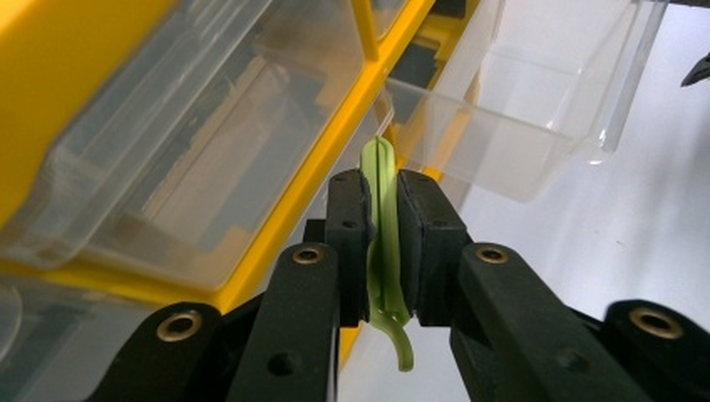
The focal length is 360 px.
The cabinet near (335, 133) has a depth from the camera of 6.1 in.
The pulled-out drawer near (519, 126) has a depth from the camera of 6.3 in.
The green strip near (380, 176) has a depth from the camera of 4.5 in.
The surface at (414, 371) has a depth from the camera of 12.0 in.
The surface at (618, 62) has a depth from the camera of 6.5 in.
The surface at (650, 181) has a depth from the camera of 12.8 in.
